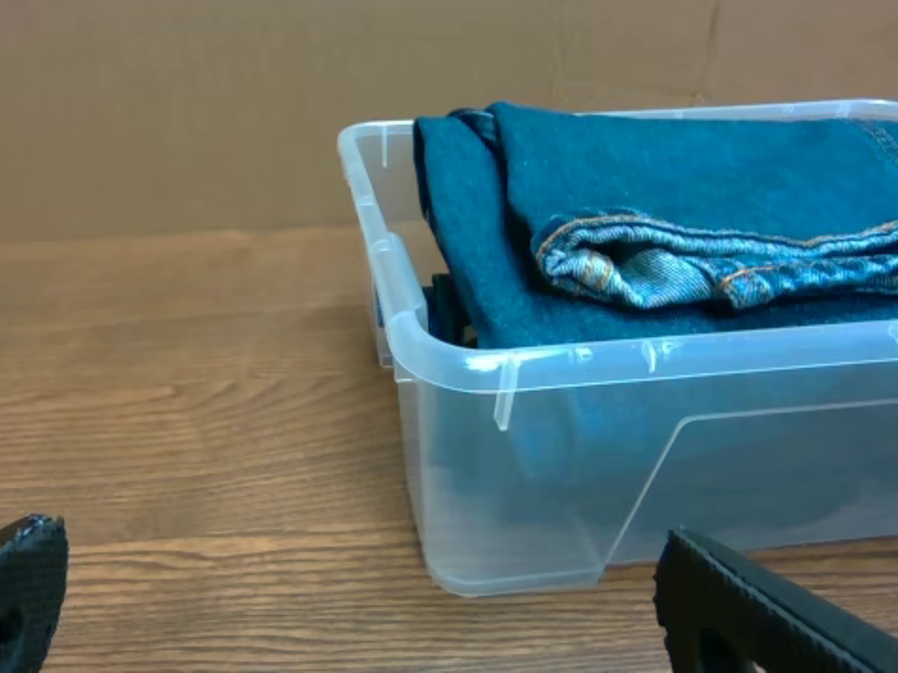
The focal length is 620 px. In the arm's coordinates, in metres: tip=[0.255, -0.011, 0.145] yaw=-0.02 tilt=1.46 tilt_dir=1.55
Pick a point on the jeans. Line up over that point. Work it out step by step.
Jeans: at (697, 212)
Spot straight below the gripper: below the image
Error right in the image ≈ 0.166 m
Error up in the image ≈ 0.225 m
Image right, in the arm's axes = (cos(yaw), sin(yaw)) = (cos(-0.02), sin(-0.02)) = (1.000, -0.020)
Image up, in the arm's axes = (-sin(yaw), cos(yaw)) = (0.020, 1.000)
Move = error right * image right + error up * image up = 0.166 * (1.000, -0.020) + 0.225 * (0.020, 1.000) = (0.171, 0.222) m
New position = tip + move = (0.255, -0.011) + (0.171, 0.222) = (0.426, 0.211) m
Distance to move = sqrt(0.171^2 + 0.222^2) = 0.280 m
Lined up before moving (within 0.02 m)? 0.280 >= 0.02, so no
